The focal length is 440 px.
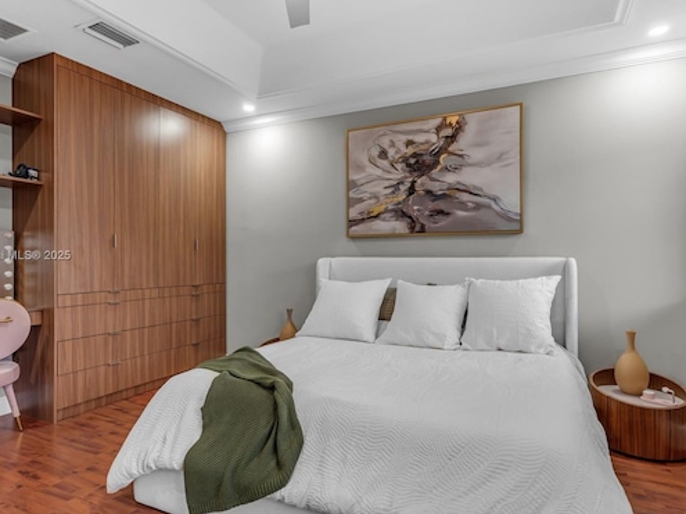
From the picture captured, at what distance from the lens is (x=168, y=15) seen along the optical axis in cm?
298

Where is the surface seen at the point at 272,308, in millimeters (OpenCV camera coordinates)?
(-725, 524, 4534)

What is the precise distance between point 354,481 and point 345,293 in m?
1.90

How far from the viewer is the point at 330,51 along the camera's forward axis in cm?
356

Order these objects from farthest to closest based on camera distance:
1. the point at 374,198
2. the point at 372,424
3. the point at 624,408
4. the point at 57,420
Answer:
the point at 374,198 → the point at 57,420 → the point at 624,408 → the point at 372,424

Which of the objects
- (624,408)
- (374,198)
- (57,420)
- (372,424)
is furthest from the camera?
(374,198)

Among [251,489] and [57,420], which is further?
[57,420]

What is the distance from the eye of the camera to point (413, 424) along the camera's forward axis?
165 centimetres

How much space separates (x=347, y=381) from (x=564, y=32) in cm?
262

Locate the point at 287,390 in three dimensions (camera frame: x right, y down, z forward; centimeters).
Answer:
(-24, 58, 195)

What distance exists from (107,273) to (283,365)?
6.53ft

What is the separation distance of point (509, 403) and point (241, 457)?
109cm

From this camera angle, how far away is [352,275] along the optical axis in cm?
396

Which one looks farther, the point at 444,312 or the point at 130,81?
the point at 130,81

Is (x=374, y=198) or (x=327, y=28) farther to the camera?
(x=374, y=198)

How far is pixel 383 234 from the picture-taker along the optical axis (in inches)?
157

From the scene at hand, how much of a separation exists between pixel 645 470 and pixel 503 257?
5.38 ft

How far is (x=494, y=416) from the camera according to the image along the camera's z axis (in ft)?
5.38

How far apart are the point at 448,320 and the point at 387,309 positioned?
0.58 metres

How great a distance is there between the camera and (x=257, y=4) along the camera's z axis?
10.2ft

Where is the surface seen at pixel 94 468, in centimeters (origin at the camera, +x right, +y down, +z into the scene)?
(-140, 119, 248)

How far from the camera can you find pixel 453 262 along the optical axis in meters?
3.57

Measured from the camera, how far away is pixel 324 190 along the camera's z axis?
168 inches
